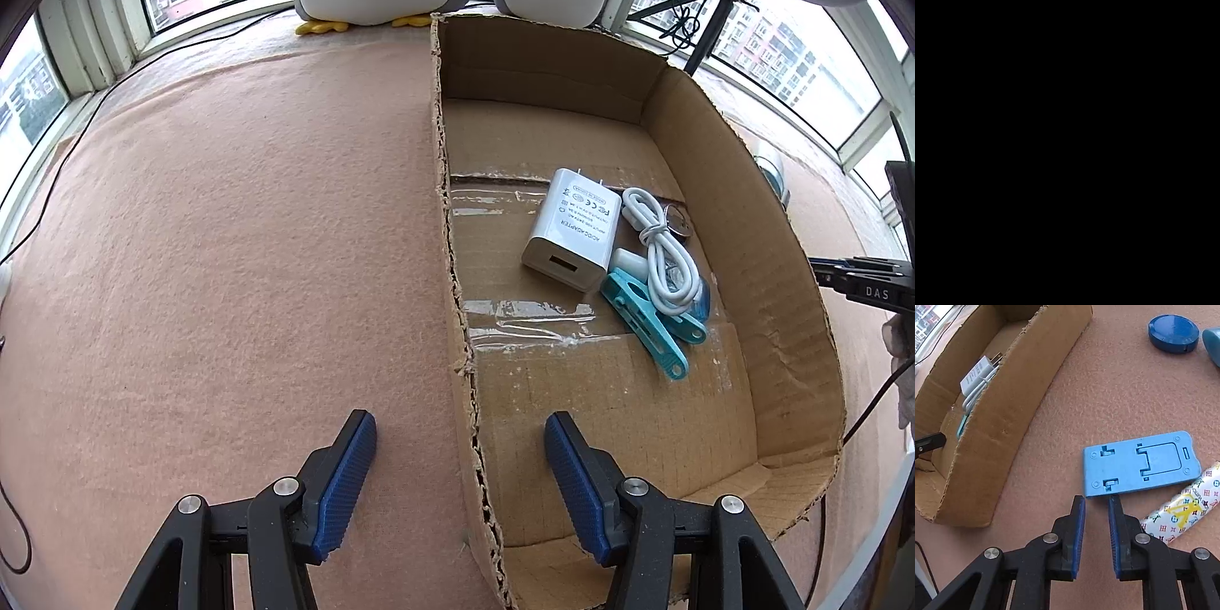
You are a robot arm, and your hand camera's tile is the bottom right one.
Q1. Tell me how far into the scene the flat blue phone stand located at [1141, 466] sits, measured from the camera. I need it in cm. Roughly is fine.
A1. 12

Q2. Please determine how far apart the open cardboard box located at [1020, 384] and the patterned white lighter located at [1189, 503] are. I need it in cm. Roughly is fine.
A2. 14

Q3. how long is the flat blue phone stand located at [1141, 466] actually, not in the image
I need it in cm. Roughly is fine.
A3. 7

Q4. what is distance of the round blue case located at [1174, 332] to the camera
I need it in cm. Roughly is fine.
A4. 14

